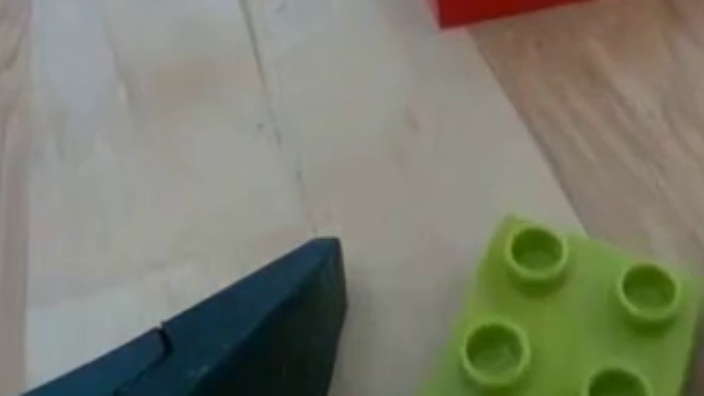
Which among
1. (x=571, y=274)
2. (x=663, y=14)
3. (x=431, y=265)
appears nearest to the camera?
(x=571, y=274)

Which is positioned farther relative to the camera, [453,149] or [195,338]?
[453,149]

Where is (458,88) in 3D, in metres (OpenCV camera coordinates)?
(0.021, -0.021, 0.137)

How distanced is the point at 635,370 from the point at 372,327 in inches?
1.62

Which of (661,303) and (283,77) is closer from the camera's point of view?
(661,303)

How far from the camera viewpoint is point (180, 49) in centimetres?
15.4

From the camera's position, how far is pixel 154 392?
6.7 cm

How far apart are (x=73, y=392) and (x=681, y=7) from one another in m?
0.133

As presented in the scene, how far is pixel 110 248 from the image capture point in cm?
12.5

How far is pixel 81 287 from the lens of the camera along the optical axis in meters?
0.121

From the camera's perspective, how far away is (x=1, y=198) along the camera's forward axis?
5.30 inches

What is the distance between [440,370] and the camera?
9.0 centimetres

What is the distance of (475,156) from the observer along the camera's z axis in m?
0.126

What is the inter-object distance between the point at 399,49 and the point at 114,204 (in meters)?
0.060

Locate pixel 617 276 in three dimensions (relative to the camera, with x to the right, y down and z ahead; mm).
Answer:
(36, 11, 93)

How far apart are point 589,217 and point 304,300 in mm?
52

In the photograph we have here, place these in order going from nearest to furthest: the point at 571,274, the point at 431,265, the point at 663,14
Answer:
the point at 571,274, the point at 431,265, the point at 663,14

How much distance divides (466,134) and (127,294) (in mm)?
62

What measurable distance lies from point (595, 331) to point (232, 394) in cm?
4.5

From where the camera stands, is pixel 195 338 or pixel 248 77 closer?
pixel 195 338

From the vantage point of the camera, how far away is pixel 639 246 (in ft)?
0.362

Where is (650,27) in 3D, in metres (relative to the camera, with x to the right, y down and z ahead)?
(0.063, -0.036, 0.139)

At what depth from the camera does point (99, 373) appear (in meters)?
0.071
